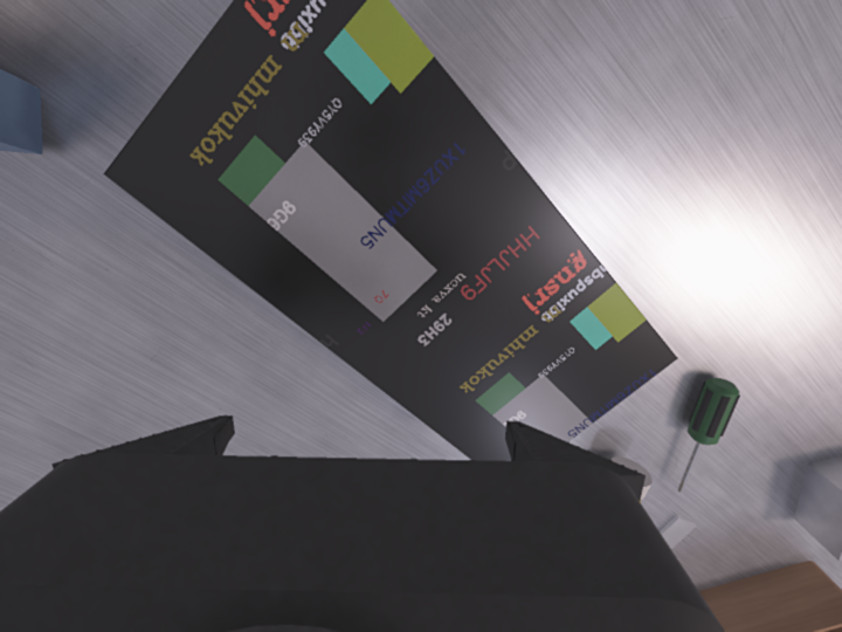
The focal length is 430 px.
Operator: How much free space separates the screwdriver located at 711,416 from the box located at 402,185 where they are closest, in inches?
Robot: 3.4
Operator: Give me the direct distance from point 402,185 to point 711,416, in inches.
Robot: 11.0
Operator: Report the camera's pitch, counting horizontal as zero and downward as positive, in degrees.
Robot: 65
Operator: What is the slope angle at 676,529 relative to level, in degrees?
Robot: 2
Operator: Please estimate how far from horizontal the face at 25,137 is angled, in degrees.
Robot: 90
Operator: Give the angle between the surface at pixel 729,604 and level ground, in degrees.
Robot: 90
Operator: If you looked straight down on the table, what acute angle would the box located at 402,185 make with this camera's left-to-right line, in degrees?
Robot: 46
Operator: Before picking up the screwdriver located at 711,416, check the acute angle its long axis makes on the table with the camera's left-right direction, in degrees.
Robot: 86
